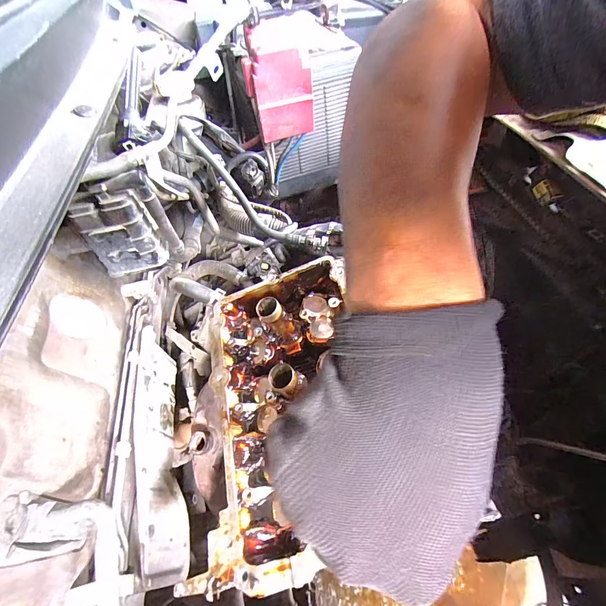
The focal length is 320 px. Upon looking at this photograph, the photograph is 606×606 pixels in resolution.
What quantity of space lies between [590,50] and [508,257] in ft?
1.115

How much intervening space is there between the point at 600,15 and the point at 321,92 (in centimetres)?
37.8

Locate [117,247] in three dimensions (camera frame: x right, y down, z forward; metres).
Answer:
(-0.236, -0.071, 0.410)

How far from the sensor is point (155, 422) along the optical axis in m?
0.472

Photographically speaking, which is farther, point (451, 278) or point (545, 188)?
point (545, 188)

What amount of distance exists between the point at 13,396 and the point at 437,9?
1.426 feet

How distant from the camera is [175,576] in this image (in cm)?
39.2

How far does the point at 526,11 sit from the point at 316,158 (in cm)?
40.3

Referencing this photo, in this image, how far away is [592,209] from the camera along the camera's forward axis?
39.6cm

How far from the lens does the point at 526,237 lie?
17.49 inches

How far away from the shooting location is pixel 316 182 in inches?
23.04

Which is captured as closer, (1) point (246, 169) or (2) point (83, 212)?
(2) point (83, 212)

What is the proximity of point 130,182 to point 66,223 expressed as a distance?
0.101m

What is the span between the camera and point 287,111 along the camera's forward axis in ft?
1.403

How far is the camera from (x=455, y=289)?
121mm

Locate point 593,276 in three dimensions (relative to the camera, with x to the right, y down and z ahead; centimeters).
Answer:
(33.3, -3.1, 37.0)

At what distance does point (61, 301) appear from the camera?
0.398m

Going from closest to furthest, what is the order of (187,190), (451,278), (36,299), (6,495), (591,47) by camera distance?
(451,278) → (591,47) → (6,495) → (36,299) → (187,190)

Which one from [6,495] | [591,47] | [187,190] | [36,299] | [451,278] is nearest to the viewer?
[451,278]

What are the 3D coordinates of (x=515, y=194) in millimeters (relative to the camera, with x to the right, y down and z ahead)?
(307, -157, 468)

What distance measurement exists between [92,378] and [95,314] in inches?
3.68

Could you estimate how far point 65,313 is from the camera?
1.312 ft

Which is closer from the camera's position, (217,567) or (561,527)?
(217,567)
